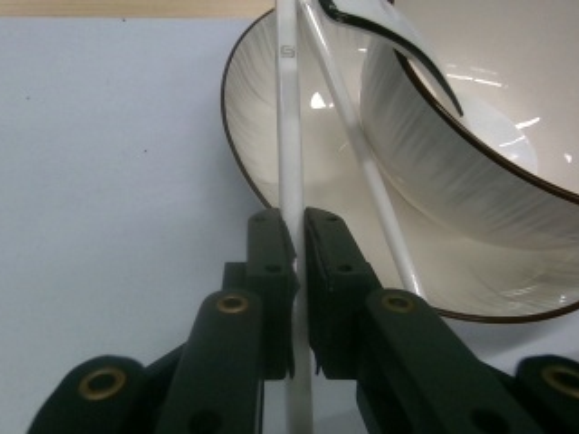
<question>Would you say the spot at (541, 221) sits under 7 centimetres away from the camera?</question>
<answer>nope</answer>
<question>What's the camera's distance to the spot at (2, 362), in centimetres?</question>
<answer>The spot at (2, 362) sits about 11.7 centimetres away.</answer>
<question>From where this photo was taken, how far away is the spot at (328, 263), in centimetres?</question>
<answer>About 7.8 centimetres from the camera.</answer>
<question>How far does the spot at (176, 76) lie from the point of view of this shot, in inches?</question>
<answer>Approximately 7.7 inches.</answer>
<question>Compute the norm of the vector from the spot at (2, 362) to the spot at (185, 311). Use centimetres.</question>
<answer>Around 5.9 centimetres.</answer>
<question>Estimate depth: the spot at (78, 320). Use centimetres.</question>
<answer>Looks like 12.8 centimetres.</answer>
